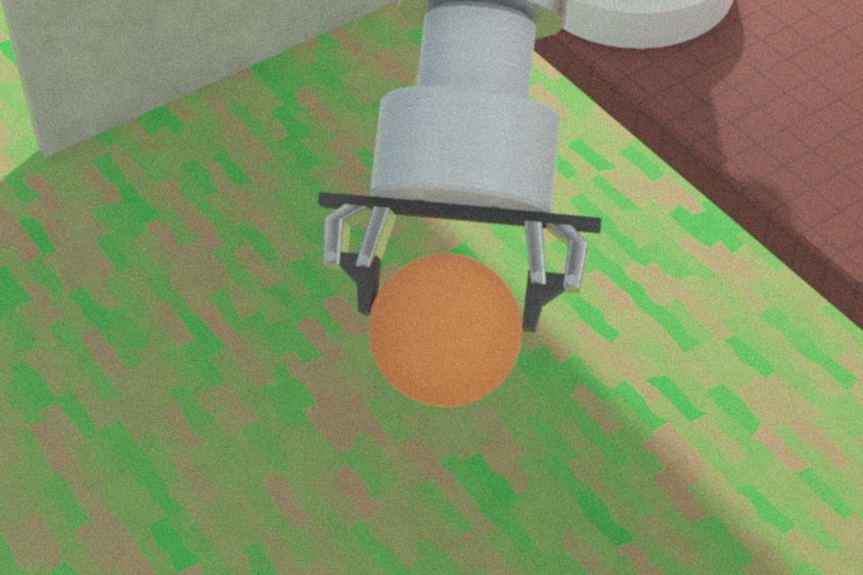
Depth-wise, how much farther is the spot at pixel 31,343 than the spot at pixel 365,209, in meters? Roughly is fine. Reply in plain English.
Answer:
Around 1.3m deeper.
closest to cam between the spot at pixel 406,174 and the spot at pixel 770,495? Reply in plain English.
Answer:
It looks like the spot at pixel 406,174 is nearer.
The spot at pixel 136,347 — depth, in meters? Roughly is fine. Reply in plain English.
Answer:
Roughly 2.0m from the viewpoint.
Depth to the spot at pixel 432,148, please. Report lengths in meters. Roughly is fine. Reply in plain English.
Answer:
0.7m, roughly.
